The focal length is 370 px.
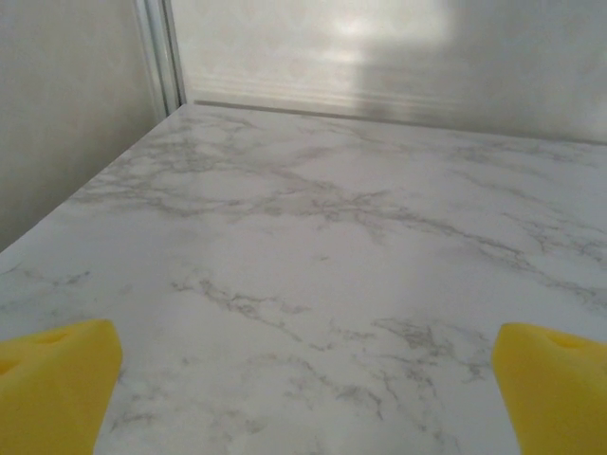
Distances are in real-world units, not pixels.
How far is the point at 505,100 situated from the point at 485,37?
8.5 cm

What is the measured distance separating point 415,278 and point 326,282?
0.066 metres

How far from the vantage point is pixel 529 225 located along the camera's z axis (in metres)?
0.326

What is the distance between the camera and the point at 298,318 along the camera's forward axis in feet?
0.788

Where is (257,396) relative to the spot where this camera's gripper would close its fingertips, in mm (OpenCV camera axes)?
(-25, 62, 103)

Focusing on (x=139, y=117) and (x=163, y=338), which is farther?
(x=139, y=117)

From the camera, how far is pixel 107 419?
0.187 metres

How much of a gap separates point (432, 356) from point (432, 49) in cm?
38.3

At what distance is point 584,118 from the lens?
46.1cm

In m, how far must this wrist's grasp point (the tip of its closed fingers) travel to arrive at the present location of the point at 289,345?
0.137

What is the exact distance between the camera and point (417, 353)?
0.730 ft

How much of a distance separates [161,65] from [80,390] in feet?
1.700

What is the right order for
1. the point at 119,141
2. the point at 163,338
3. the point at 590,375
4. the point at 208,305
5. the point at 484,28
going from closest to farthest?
the point at 590,375 → the point at 163,338 → the point at 208,305 → the point at 484,28 → the point at 119,141

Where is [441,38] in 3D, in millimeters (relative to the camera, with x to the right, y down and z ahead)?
(167, -225, 442)

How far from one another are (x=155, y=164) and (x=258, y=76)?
212 millimetres

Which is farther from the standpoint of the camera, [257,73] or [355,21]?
[257,73]

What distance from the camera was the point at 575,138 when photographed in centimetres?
47.8

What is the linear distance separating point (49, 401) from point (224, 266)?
0.204m

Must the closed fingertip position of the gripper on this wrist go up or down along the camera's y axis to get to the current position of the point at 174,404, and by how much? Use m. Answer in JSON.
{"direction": "down", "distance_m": 0.064}

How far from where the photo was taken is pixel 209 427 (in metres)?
0.185

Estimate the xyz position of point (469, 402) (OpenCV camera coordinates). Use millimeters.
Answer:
(90, 96, 199)

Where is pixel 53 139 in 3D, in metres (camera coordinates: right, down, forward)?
(-0.246, -0.085, 0.364)

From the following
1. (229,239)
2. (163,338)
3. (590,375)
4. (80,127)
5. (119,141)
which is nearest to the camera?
(590,375)

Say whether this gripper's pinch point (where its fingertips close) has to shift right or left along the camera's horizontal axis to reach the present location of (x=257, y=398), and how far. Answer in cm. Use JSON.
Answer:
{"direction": "left", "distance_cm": 2.5}

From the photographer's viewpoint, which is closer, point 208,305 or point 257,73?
point 208,305

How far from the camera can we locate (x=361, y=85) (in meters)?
0.495

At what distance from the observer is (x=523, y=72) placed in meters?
0.445
